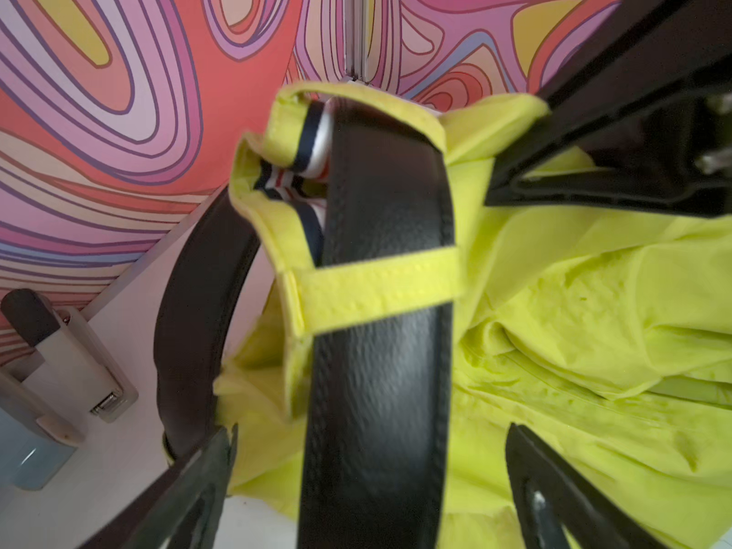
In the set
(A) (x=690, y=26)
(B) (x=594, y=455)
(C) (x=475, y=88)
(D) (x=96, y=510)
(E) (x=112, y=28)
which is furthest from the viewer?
(C) (x=475, y=88)

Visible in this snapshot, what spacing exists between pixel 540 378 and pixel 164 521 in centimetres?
27.1

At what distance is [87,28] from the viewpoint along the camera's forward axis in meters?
0.29

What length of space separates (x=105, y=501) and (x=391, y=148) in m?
0.38

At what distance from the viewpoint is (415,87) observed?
2.141ft

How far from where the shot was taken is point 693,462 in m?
0.23

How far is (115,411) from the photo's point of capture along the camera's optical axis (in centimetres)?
30.3

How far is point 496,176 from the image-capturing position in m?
0.12

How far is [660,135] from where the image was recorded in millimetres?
104

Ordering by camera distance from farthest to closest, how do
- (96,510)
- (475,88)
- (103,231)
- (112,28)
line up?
1. (475,88)
2. (103,231)
3. (112,28)
4. (96,510)

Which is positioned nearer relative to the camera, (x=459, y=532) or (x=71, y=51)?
(x=459, y=532)

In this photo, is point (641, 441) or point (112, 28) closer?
point (641, 441)

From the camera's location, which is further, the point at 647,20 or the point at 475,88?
the point at 475,88

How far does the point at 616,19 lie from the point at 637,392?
26.7 cm

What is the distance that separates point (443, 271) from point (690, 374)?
1.096 ft

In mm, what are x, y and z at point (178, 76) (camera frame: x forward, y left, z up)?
(381, 234, 232)

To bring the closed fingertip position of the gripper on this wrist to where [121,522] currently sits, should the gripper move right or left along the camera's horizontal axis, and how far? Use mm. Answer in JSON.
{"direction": "left", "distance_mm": 50}

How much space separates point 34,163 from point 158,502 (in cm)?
39.0

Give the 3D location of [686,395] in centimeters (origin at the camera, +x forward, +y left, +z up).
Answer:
(26.6, -27.8, -9.8)

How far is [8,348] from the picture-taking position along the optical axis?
0.33 metres

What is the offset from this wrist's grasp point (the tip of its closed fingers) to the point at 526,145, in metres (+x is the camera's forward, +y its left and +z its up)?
(0.011, -0.056, 0.092)

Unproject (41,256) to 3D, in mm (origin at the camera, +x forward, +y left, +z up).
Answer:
(328, 346, 18)

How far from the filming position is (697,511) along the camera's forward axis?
0.770 ft

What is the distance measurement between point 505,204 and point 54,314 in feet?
1.38

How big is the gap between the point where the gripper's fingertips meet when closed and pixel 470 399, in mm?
180

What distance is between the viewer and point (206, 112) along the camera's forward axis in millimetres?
429

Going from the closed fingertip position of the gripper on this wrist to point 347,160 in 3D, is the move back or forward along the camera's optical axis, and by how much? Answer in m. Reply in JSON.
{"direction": "back", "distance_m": 0.018}
